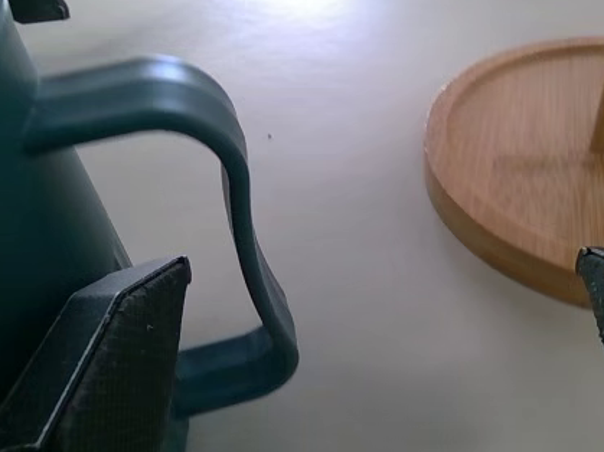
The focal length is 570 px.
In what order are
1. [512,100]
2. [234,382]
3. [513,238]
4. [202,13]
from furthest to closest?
[202,13], [512,100], [513,238], [234,382]

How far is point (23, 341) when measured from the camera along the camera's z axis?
0.236ft

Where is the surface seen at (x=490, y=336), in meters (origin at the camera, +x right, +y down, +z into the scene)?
(0.050, 0.029, 0.146)

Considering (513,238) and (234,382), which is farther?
(513,238)

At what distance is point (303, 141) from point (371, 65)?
0.197ft

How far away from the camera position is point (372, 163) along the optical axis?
8.28 inches

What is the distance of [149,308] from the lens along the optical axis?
0.082m

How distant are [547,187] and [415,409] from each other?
0.272ft

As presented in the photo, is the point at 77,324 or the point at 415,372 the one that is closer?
the point at 77,324

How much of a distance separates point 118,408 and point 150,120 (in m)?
0.037

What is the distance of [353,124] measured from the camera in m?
0.228

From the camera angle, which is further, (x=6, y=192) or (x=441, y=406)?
(x=441, y=406)

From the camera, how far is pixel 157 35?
307mm

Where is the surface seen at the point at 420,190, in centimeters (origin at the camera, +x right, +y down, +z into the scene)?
(4.1, -1.2, 19.5)

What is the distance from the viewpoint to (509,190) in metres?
0.171

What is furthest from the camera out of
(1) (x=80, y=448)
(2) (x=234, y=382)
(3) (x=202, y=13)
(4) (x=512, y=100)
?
(3) (x=202, y=13)

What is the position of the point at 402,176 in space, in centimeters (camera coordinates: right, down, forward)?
(3.6, -1.8, 20.2)

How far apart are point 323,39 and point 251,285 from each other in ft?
0.671

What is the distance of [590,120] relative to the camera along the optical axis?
19.0cm

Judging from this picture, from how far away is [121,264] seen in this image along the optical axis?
101 millimetres

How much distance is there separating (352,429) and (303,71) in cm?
17.6

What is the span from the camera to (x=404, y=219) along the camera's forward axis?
0.185 meters

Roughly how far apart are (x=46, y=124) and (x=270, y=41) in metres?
0.227
